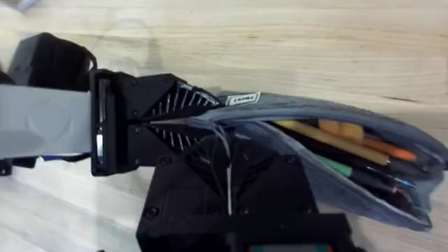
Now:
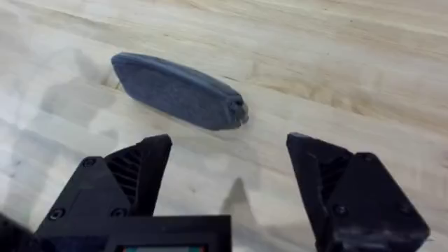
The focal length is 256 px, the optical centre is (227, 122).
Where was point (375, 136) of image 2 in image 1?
out of view
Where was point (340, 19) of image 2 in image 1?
out of view
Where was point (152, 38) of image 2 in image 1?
[230, 48]
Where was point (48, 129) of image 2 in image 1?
[127, 216]
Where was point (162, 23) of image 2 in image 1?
[239, 17]
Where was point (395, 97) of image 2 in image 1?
out of view
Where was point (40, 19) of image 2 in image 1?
hidden
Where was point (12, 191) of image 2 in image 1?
out of view
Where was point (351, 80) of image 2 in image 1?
out of view
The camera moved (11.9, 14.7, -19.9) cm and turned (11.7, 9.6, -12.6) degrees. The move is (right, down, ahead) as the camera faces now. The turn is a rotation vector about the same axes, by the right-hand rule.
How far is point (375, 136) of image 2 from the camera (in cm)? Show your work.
Match in image 1: out of view, so can't triangulate
Estimated depth ≈ 39.6 cm
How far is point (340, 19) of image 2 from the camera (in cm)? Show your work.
Match in image 1: out of view, so can't triangulate
Estimated depth ≈ 47.7 cm
